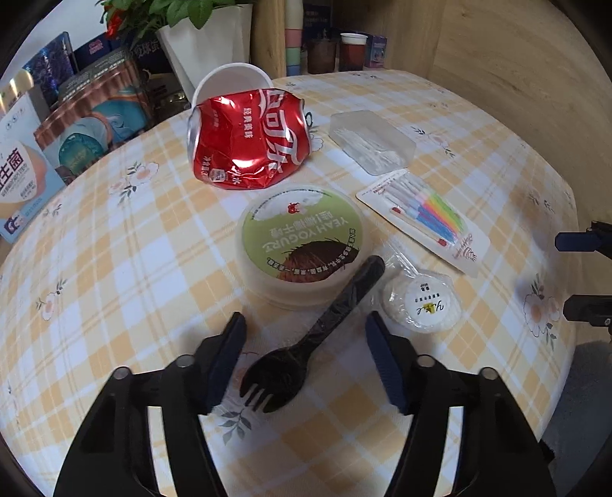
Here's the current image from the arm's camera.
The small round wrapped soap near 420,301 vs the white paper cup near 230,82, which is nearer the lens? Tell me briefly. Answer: The small round wrapped soap, I think.
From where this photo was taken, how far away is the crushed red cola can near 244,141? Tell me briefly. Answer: 0.170 metres, roughly.
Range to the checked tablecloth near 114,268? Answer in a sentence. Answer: Its depth is about 0.142 metres.
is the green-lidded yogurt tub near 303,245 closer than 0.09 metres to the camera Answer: No.
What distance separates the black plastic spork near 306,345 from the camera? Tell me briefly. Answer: 0.115 metres, roughly.
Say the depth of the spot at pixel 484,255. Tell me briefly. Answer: 0.150 metres, roughly.
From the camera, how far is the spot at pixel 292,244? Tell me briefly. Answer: 0.132 metres from the camera.
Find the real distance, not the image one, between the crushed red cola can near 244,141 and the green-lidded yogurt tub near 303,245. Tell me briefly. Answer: About 0.105 metres.
